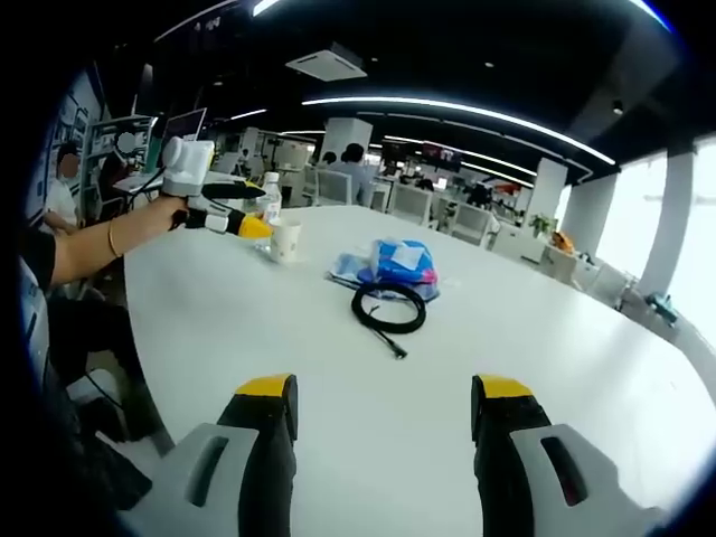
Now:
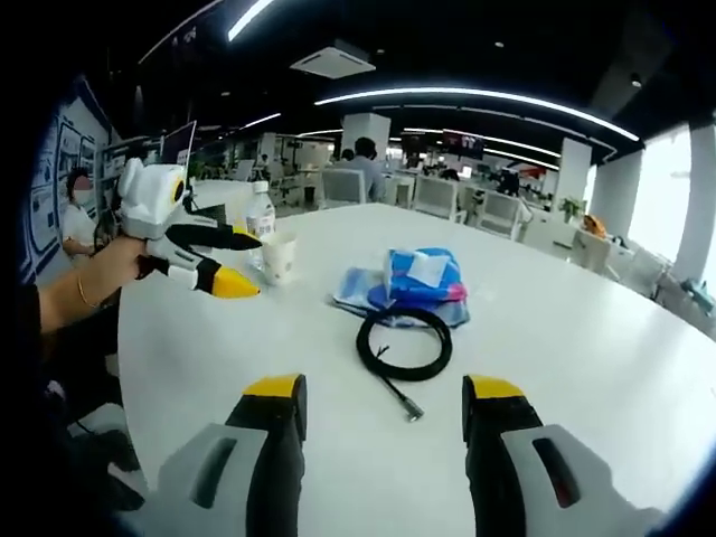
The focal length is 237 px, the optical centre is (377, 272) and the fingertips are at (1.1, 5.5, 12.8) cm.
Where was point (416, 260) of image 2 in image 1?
[399, 248]
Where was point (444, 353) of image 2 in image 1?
[419, 316]
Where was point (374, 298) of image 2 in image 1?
[363, 276]
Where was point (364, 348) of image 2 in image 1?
[357, 309]
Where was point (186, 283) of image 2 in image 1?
[218, 227]
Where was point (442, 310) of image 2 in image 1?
[417, 289]
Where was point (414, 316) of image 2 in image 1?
[396, 290]
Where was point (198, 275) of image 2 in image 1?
[228, 221]
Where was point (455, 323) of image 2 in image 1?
[428, 298]
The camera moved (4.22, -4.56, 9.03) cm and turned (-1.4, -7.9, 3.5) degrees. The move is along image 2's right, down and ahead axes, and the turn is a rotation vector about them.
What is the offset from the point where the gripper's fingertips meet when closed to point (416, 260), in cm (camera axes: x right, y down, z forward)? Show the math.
In image 1: (399, 248)
Lens distortion: small
Without the rotation = (399, 248) rotated by (1.4, 7.9, -3.5) degrees = (431, 239)
Parallax in y = 239 - 260 = -21 px
Pixels from centre = 239 - 272 = -33 px
Depth = (focal length * move down - pixels from centre * move ahead) / parallax = (237 * (-4.56) - (-33) * 9.03) / (-21) = (-1080.72 - (-297.99)) / (-21) = -782.73 / (-21) = 37.3 cm
Right of the camera = (x - centre x) * depth / focal length = (416 - 377) * 37.3 / 237 = 6.1 cm
Down from the camera = (y - centre y) * depth / focal length = (260 - 272) * 37.3 / 237 = -1.9 cm
Offset = (right, down, depth) - fingertips = (6.1, -1.9, 37.3) - (1.1, 5.5, 12.8) = (5.0, -7.4, 24.5) cm
Would the fingertips close on that exact spot? no
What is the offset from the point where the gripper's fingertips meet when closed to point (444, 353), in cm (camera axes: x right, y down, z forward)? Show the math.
In image 1: (419, 316)
Lens distortion: too large to triangulate
Depth ≈ 28.1 cm
Right of the camera ≈ 8.5 cm
Down from the camera ≈ 10.2 cm
Offset = (right, down, depth) - fingertips = (8.5, 10.2, 28.1) - (1.1, 5.5, 12.8) = (7.4, 4.7, 15.3) cm
Would the fingertips close on that exact spot? no
